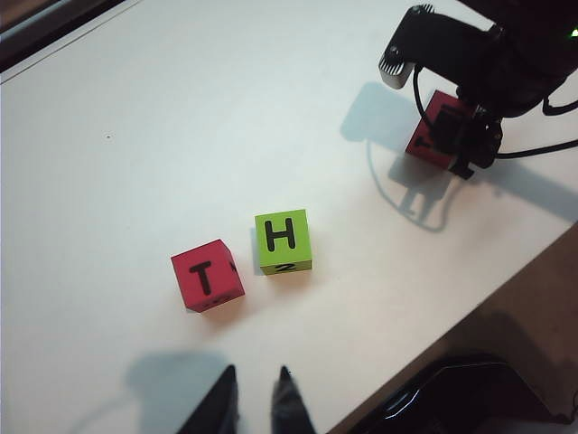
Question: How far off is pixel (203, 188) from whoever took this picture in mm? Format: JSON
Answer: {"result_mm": 464}

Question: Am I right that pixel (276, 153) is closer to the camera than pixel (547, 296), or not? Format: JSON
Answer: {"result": true}

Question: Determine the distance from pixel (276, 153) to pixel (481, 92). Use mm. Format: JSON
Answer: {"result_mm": 225}

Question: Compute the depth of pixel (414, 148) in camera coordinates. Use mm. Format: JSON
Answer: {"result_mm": 445}

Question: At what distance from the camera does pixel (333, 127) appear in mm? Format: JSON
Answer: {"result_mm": 480}

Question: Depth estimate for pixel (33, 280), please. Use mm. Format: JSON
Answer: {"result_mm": 439}

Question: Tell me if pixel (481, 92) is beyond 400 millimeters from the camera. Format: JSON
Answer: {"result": false}

